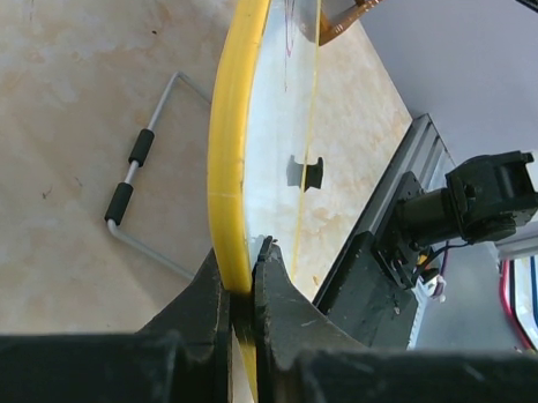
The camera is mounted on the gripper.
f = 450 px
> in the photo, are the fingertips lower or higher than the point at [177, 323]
higher
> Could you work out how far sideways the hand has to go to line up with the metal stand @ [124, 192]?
left by 0.075 metres
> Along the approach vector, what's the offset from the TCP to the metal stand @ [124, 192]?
0.102 metres
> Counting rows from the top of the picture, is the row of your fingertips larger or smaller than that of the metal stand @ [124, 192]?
larger
